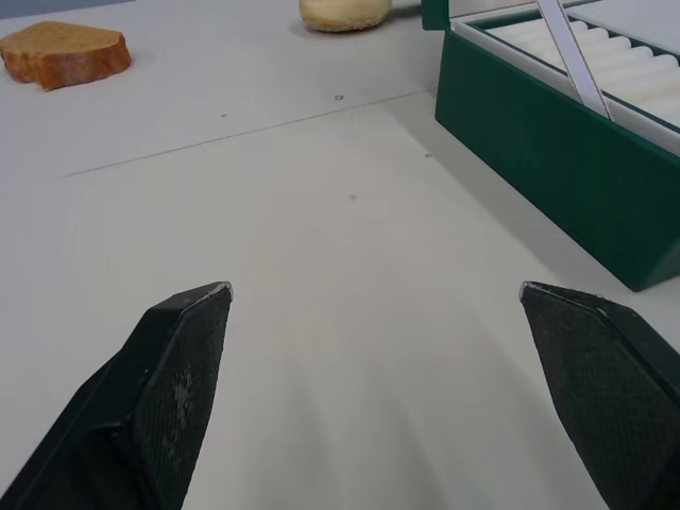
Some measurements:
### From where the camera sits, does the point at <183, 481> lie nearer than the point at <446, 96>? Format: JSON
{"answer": true}

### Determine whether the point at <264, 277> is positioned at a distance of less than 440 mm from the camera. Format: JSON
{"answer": true}

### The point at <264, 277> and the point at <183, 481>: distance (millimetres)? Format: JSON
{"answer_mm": 125}

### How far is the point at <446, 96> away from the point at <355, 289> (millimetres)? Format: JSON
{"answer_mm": 154}

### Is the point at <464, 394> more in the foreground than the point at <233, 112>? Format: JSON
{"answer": true}

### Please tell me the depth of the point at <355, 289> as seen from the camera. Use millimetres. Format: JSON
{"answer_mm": 184}

